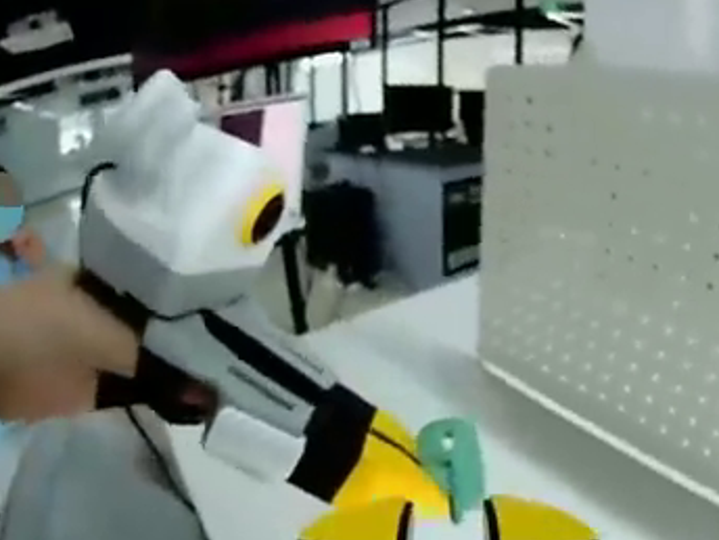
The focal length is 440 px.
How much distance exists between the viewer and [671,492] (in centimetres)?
30.6

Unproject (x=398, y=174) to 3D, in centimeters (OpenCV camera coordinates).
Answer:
(21.9, -56.5, 259.2)

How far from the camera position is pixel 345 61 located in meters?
5.180

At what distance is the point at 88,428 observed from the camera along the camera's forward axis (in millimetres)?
480

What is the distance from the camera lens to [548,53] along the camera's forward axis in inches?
130.18

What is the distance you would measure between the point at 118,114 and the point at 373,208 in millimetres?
2730

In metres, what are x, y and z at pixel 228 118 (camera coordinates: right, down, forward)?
(-0.310, -0.344, 0.949)

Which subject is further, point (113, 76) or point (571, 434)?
point (113, 76)

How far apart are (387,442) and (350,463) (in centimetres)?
3.2

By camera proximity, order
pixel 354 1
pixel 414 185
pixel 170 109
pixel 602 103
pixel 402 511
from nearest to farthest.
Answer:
1. pixel 402 511
2. pixel 170 109
3. pixel 602 103
4. pixel 354 1
5. pixel 414 185

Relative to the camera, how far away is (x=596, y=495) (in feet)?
1.084

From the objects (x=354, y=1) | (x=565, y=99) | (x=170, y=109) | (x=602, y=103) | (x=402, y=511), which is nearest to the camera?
(x=402, y=511)

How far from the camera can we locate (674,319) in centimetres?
30.7

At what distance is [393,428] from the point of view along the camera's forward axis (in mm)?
179

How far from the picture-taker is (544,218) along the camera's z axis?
414 millimetres

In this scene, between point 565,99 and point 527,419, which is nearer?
point 565,99

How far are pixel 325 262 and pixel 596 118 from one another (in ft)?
8.915

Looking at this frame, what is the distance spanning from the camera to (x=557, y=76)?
1.174 feet

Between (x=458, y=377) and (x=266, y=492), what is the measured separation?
279 mm

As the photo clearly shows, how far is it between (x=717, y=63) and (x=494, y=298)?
102.85 inches

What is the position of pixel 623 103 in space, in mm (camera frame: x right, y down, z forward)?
(214, -145, 306)

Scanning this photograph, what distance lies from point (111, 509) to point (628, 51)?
2972 millimetres
